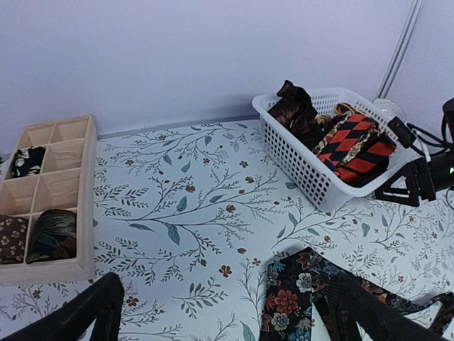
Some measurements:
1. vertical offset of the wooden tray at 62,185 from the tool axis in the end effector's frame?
down 76 mm
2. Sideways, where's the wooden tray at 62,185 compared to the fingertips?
left 256 mm
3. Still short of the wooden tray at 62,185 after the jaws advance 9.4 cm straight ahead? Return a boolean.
true
